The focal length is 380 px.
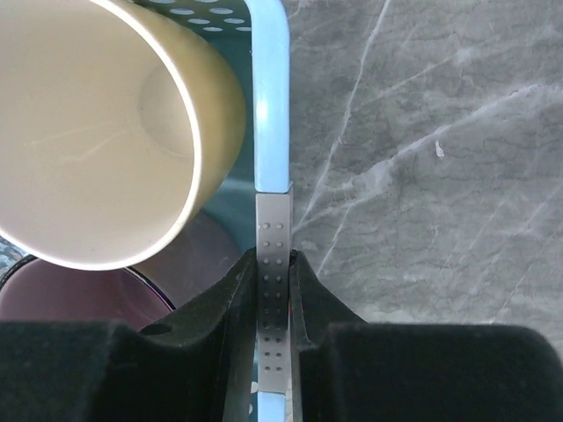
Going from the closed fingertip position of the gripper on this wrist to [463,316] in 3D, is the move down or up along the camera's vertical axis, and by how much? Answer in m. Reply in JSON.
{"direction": "down", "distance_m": 0.042}

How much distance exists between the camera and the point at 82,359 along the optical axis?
3.2cm

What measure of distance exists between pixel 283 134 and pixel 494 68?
12.3 centimetres

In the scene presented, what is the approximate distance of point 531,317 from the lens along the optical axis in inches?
8.05

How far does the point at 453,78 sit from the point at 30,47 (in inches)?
6.68

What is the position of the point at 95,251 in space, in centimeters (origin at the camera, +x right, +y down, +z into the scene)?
(-5.8, 1.3, 12.0)

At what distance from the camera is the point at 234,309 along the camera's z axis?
3.41 inches

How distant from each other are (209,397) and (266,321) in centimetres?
6.7

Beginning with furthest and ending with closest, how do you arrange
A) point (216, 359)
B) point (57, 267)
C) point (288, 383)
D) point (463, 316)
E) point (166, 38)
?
point (463, 316), point (57, 267), point (288, 383), point (166, 38), point (216, 359)

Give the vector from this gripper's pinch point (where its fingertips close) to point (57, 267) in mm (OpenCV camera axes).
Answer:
(-84, 4, 0)

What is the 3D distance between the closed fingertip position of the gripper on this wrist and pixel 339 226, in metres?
0.07

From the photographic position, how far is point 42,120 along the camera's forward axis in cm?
13.4

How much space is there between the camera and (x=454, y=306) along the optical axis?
21.1 centimetres

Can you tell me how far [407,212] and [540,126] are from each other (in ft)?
0.24

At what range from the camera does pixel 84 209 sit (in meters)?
0.14

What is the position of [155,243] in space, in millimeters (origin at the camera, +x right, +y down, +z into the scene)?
(-37, 10, 113)

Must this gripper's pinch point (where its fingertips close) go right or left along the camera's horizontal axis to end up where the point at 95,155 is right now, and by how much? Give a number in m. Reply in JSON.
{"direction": "left", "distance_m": 0.071}

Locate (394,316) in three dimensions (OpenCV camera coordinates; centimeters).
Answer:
(6.5, 6.1, 21.9)

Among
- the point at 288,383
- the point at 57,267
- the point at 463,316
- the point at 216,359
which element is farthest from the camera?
the point at 463,316

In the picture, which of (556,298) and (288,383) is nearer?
(288,383)

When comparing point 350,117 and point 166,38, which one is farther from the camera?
point 350,117

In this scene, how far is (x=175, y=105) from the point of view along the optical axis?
0.617 feet

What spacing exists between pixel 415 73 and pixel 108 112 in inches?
5.51

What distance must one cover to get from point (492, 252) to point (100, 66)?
0.20m

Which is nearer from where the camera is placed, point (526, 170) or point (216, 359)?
point (216, 359)

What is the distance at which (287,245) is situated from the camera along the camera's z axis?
0.12 meters

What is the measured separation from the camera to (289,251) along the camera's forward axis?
134 mm
